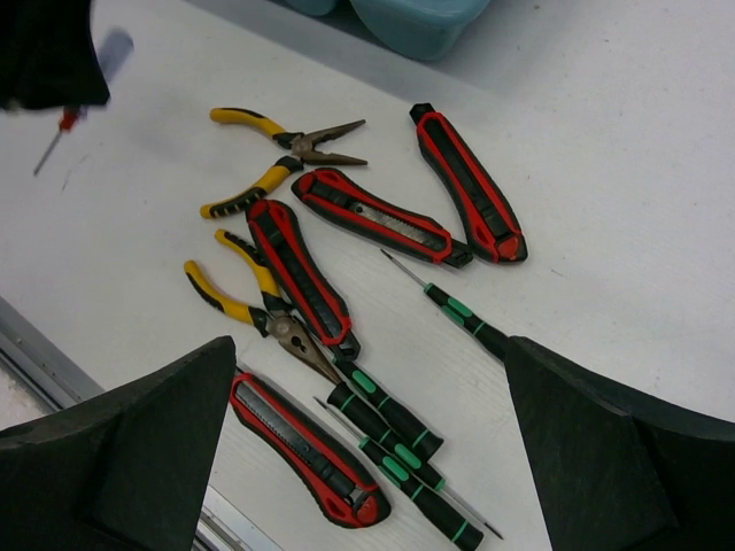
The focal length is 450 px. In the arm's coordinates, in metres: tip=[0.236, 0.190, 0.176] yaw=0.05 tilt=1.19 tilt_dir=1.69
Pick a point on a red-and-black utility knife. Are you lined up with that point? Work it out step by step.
Red-and-black utility knife: pixel (496, 240)
Spot straight below the gripper: (416, 397)
Gap right in the picture ~ 0.065 m
Gap up in the picture ~ 0.109 m
Picture right, in the arm's axes = (cos(yaw), sin(yaw)) = (cos(0.05), sin(0.05)) = (0.999, 0.050)
Picture up, in the arm's axes = (-sin(yaw), cos(yaw)) = (-0.050, 0.999)
Move = gap right * picture right + gap up * picture up = 0.065 * (0.999, 0.050) + 0.109 * (-0.050, 0.999) = (0.059, 0.112) m
Target = tip + move = (0.236, 0.190) + (0.059, 0.112) = (0.295, 0.302) m
Length of the move = sqrt(0.059**2 + 0.112**2) = 0.127 m
Lined up (within 0.02 m)? 0.127 >= 0.02, so no
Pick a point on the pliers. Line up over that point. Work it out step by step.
Pliers: pixel (300, 142)
Spot straight below the gripper: (416, 397)
Gap right in the picture ~ -0.089 m
Gap up in the picture ~ 0.214 m
Picture right, in the arm's axes = (cos(yaw), sin(yaw)) = (cos(0.05), sin(0.05)) = (0.999, 0.050)
Picture up, in the arm's axes = (-sin(yaw), cos(yaw)) = (-0.050, 0.999)
Move = gap right * picture right + gap up * picture up = -0.089 * (0.999, 0.050) + 0.214 * (-0.050, 0.999) = (-0.100, 0.209) m
Target = tip + move = (0.236, 0.190) + (-0.100, 0.209) = (0.136, 0.399) m
Length of the move = sqrt((-0.100)**2 + 0.209**2) = 0.232 m
Lined up already (within 0.02 m)? 0.232 >= 0.02, so no
